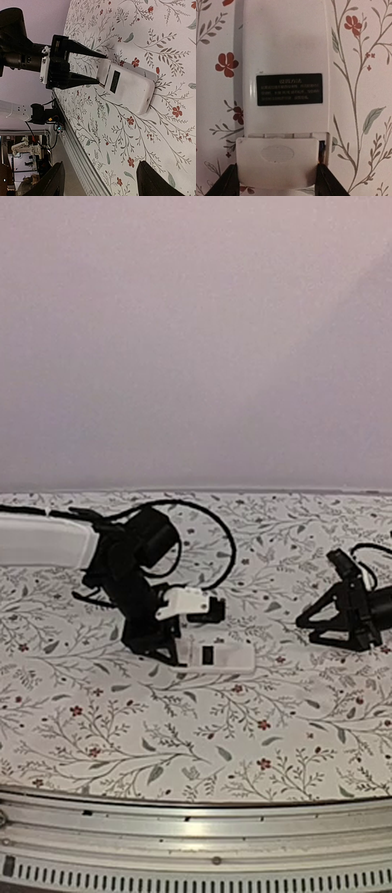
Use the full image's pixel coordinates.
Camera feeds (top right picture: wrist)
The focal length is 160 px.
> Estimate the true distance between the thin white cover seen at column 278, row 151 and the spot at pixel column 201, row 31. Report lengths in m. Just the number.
0.098
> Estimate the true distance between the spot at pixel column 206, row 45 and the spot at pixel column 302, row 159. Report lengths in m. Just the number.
0.099
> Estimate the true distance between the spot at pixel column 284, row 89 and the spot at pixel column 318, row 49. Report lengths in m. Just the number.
0.030
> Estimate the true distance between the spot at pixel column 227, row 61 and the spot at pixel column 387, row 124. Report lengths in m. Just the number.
0.132
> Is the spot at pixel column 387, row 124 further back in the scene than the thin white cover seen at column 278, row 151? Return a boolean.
True
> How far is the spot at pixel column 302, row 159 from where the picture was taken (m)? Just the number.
0.093
